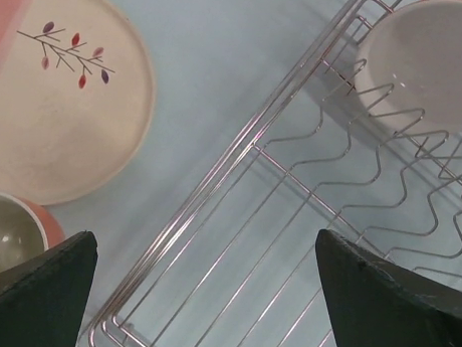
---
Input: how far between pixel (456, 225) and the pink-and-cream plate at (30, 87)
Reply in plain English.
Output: Roughly 43.5 centimetres in a straight line.
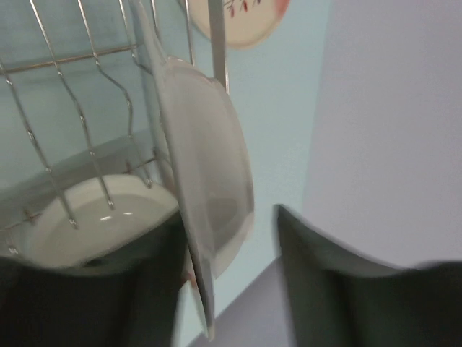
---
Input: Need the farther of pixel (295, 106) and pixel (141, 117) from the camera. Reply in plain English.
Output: Farther: pixel (295, 106)
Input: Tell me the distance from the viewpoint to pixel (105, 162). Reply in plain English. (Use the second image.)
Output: The depth is 27.9 centimetres.
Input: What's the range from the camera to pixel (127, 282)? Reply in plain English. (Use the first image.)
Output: Depth: 33.4 centimetres.
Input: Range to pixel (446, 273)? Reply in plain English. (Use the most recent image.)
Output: Maybe 3.4 centimetres.
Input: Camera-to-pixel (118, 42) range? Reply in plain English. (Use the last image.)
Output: It's about 24.8 centimetres away.
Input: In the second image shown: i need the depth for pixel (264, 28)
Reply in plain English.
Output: It's roughly 37.2 centimetres from the lens.
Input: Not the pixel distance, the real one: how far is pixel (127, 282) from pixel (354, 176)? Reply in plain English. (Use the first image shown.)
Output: The distance is about 24.0 centimetres.
